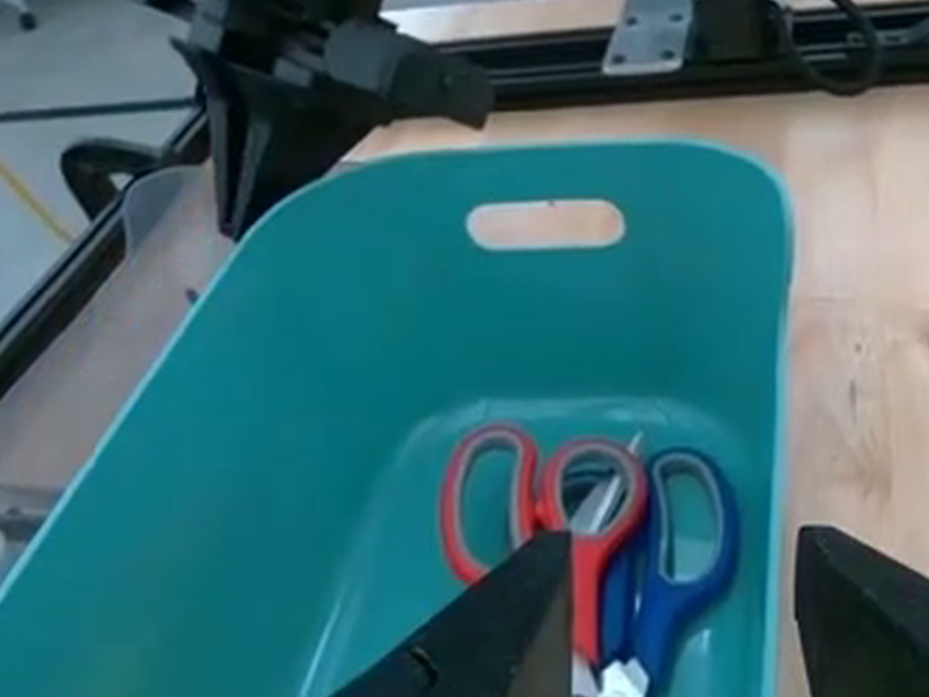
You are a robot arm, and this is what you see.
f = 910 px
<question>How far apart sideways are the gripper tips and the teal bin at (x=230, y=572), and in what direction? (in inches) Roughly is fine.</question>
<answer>5 to the left</answer>
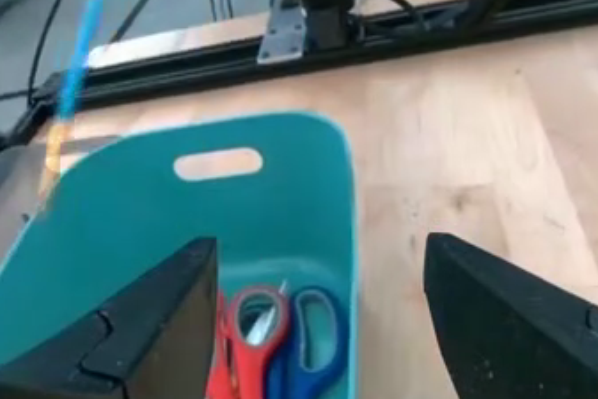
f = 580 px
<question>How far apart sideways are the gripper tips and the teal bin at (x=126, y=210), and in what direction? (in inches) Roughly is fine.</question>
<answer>4 to the left</answer>
